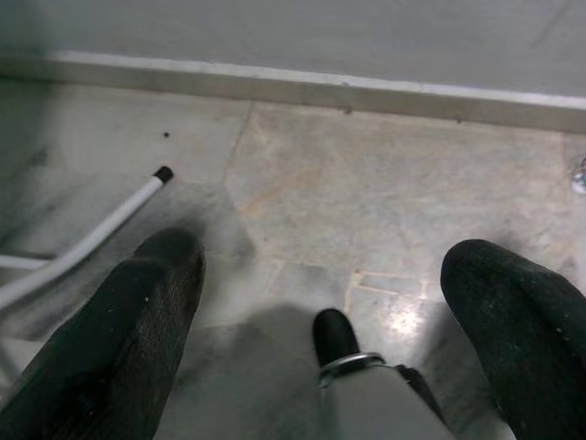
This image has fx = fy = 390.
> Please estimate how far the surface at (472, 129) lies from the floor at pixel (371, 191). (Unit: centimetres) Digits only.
21.3
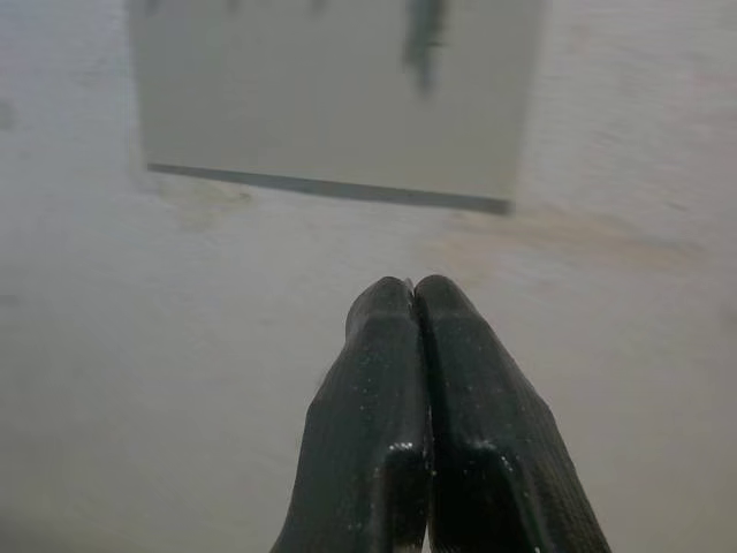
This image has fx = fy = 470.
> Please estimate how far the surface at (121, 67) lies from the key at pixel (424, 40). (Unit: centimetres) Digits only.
24.1
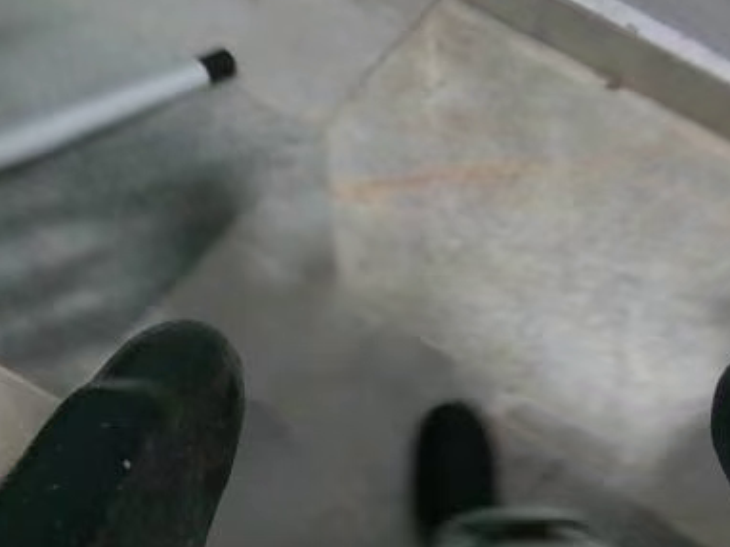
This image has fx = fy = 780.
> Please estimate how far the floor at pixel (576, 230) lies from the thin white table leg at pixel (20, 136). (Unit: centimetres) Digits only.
45.9
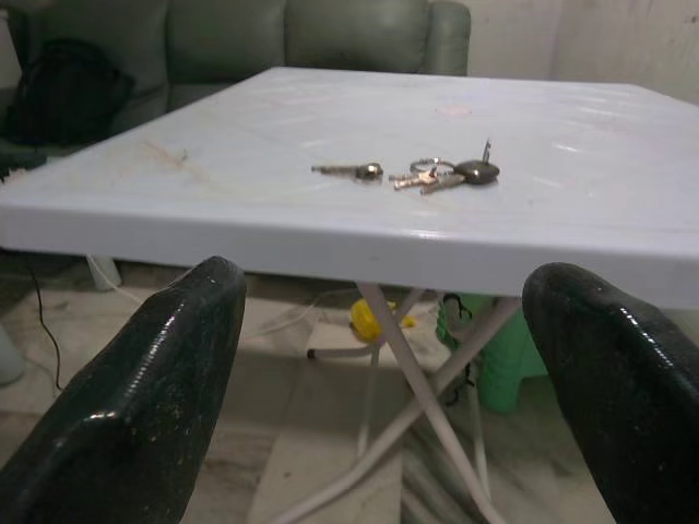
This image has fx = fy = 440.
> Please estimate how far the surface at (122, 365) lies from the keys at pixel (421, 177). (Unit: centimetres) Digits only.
33.8
